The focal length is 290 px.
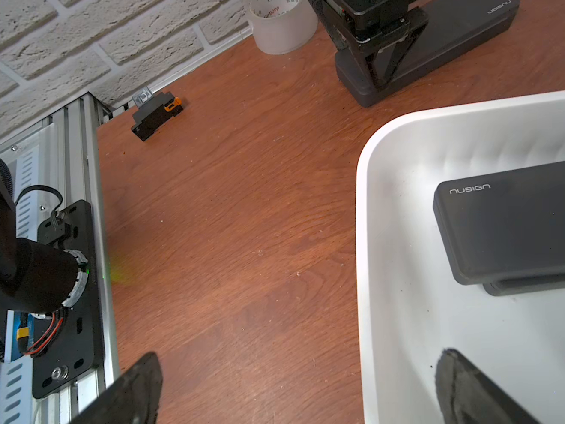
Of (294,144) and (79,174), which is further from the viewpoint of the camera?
(79,174)

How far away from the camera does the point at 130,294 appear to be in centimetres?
32.4

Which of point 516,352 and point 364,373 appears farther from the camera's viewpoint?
point 516,352

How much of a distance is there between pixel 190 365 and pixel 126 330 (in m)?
0.084

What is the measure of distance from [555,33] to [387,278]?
0.297 m

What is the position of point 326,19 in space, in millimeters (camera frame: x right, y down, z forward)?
(41, -165, 258)

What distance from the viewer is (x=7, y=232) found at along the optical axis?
0.828ft

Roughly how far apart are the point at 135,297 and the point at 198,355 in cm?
9.9

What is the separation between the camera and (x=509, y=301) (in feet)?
0.685

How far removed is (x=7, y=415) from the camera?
303 mm

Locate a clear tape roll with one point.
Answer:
(283, 18)

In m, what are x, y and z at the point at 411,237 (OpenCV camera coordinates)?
(0.115, 0.021, 0.249)

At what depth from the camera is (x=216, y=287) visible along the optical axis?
0.971 feet

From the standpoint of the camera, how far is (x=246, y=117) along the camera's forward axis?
377 millimetres

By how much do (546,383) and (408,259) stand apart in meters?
0.114

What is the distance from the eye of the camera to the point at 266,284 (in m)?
0.281

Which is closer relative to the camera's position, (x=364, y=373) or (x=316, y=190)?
(x=364, y=373)

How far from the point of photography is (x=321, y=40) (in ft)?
1.284
